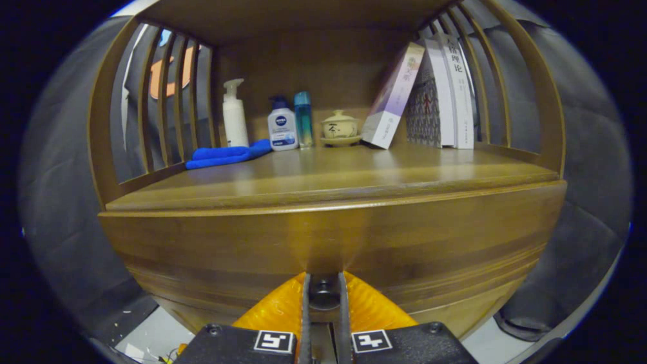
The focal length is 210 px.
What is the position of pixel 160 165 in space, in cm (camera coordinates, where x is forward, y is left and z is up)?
(27.2, 27.9, 3.9)

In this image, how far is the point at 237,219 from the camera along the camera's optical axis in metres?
0.125

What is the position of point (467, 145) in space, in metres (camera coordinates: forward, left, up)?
(0.286, -0.245, 0.075)

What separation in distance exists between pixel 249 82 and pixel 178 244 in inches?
17.31

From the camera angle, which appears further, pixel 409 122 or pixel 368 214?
pixel 409 122

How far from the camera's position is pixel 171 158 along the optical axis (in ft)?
0.949

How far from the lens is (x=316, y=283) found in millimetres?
127

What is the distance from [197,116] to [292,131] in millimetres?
216

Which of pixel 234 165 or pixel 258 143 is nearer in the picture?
pixel 234 165

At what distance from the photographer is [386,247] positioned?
12.6 centimetres

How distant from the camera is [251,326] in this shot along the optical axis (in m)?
0.073

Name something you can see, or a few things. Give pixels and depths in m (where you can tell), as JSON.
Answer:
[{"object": "lidded ceramic cup", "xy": [339, 127], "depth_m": 0.377}, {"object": "countertop", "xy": [326, 178]}, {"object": "small round dark knob", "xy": [324, 290], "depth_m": 0.118}, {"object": "folded blue cloth", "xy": [226, 154], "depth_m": 0.330}, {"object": "small white bottle", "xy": [282, 127], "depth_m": 0.419}, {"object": "white pump bottle", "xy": [234, 115], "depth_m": 0.374}]

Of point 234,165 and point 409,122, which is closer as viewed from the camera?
point 234,165

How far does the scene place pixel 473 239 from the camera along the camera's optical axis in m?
0.123

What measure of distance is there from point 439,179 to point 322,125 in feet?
0.990

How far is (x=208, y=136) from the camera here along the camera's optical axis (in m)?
0.423

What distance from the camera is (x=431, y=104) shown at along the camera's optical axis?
300 mm

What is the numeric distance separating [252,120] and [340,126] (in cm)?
21.7
